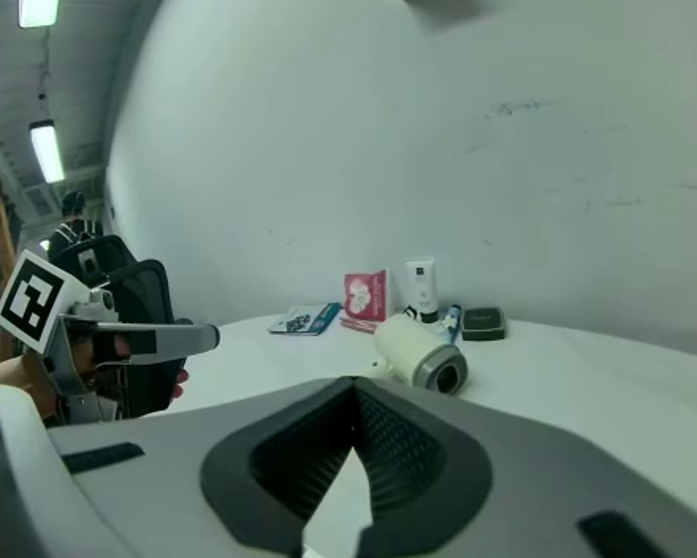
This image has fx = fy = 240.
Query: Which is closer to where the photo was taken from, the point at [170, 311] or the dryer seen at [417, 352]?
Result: the dryer seen at [417, 352]
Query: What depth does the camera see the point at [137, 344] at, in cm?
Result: 14.2 centimeters
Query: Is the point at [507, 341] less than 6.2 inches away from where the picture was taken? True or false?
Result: false
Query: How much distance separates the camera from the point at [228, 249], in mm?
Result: 757 millimeters
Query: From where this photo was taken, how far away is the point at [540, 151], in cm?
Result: 24.3 centimeters
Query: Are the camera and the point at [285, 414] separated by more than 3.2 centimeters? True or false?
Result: true
